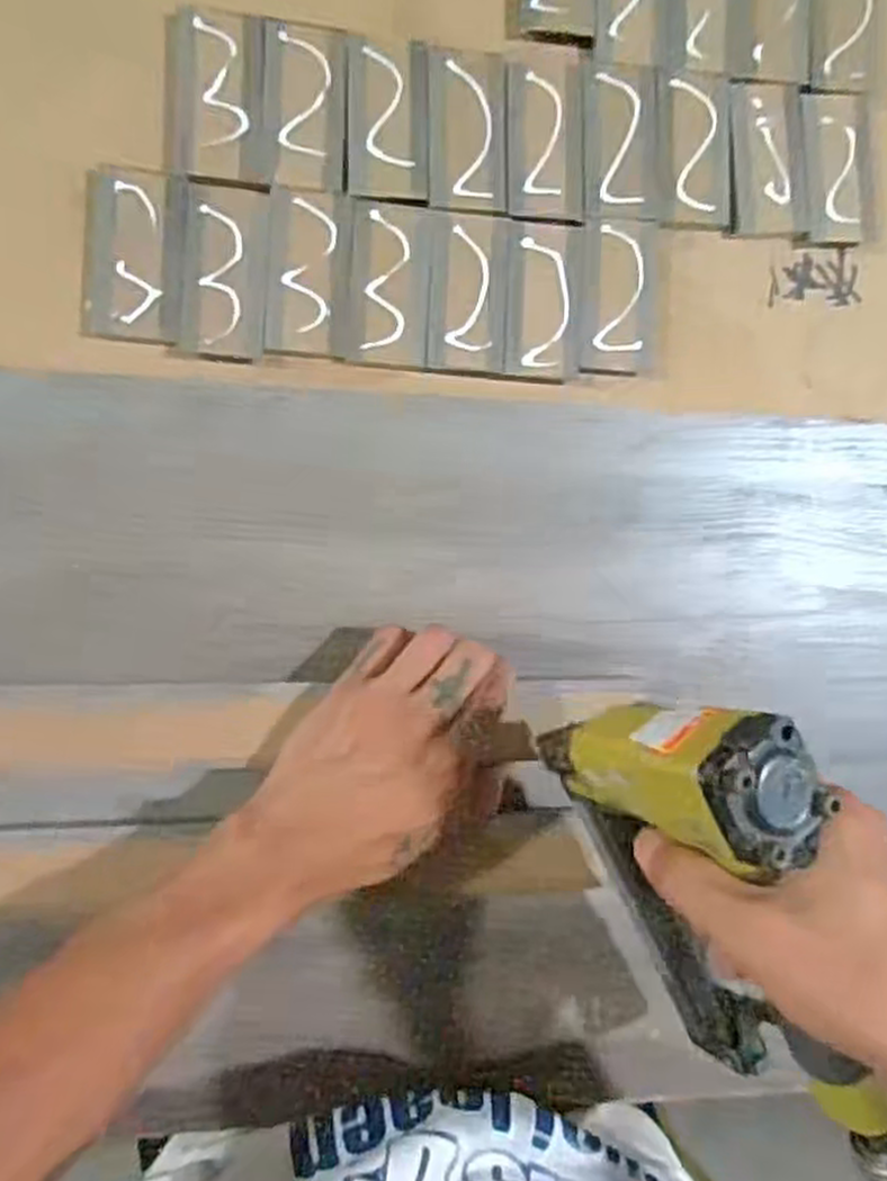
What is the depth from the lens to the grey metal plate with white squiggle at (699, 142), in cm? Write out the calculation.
Edge pixels: (695, 74), (694, 228)
Physical size parallel to the image plane ≈ 8.2 cm
Size in the image = √((695 − 694)² + (228 − 74)²) = 154 px
Focal length ≈ 850 px
Distance = focal length × physical size ÷ size in the image = 850 × 8.2 ÷ 154 = 45.3 cm
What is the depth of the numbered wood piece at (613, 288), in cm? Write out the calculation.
Edge pixels: (622, 221), (615, 376)
Physical size parallel to the image plane ≈ 8.2 cm
Size in the image = √((622 − 615)² + (376 − 221)²) = 155 px
Distance = focal length × physical size ÷ size in the image = 850 × 8.2 ÷ 155 = 45.0 cm
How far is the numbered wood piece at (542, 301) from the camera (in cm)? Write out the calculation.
Edge pixels: (545, 223), (538, 381)
Physical size parallel to the image plane ≈ 8.2 cm
Size in the image = √((545 − 538)² + (381 − 223)²) = 158 px
Distance = focal length × physical size ÷ size in the image = 850 × 8.2 ÷ 158 = 44.1 cm
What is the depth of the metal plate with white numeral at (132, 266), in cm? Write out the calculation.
Edge pixels: (134, 169), (128, 341)
Physical size parallel to the image plane ≈ 8.3 cm
Size in the image = √((134 − 128)² + (341 − 169)²) = 172 px
Distance = focal length × physical size ÷ size in the image = 850 × 8.3 ÷ 172 = 41.0 cm
